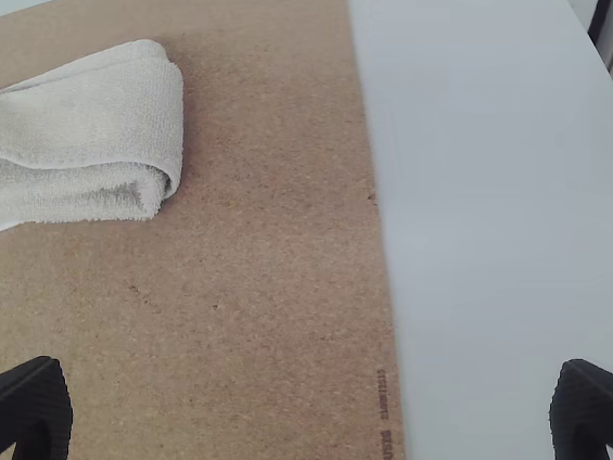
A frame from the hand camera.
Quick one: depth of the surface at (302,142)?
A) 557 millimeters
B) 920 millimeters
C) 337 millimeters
C) 337 millimeters

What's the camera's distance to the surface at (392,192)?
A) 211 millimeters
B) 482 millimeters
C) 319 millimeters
C) 319 millimeters

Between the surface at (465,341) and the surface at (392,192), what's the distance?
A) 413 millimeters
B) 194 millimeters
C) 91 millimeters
C) 91 millimeters

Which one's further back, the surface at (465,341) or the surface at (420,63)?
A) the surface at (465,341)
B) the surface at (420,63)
B) the surface at (420,63)

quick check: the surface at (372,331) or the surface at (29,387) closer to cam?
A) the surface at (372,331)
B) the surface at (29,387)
B) the surface at (29,387)

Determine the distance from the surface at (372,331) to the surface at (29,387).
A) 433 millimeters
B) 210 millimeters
B) 210 millimeters

